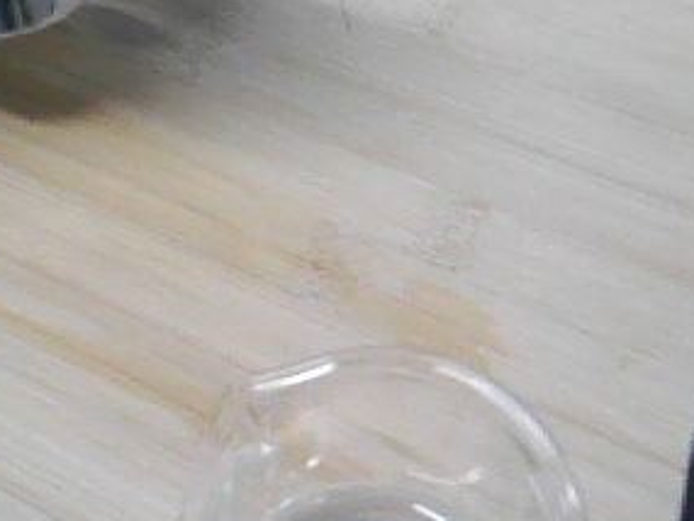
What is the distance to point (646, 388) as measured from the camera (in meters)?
0.227

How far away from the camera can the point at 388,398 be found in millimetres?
225

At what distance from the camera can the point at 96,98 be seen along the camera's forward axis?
27.3cm

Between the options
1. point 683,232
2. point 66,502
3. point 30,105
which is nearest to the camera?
point 66,502

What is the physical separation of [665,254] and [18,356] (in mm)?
131

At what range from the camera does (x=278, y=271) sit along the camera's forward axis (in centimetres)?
24.3

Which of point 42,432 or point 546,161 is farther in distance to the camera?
point 546,161

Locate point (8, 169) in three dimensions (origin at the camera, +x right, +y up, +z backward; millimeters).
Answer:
(-74, 20, -261)

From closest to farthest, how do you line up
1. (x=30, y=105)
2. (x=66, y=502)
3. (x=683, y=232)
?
(x=66, y=502)
(x=683, y=232)
(x=30, y=105)

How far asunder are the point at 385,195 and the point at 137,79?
6.8 cm

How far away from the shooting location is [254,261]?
0.244 metres

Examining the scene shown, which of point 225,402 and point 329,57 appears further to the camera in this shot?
point 329,57

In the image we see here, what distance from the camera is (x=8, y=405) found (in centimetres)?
22.4

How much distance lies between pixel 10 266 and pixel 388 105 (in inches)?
3.57

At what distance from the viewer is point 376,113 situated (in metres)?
0.270

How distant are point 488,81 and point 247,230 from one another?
70mm

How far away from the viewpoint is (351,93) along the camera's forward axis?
27.4 centimetres

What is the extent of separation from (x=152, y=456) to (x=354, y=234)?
0.063m

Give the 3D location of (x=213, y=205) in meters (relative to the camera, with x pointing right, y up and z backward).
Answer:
(-0.029, 0.012, -0.254)

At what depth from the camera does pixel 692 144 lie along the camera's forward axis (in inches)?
10.45

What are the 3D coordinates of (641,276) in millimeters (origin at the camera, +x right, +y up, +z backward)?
(60, -3, -243)

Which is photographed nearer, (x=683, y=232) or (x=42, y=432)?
(x=42, y=432)

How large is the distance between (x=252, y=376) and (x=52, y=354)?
0.039 meters
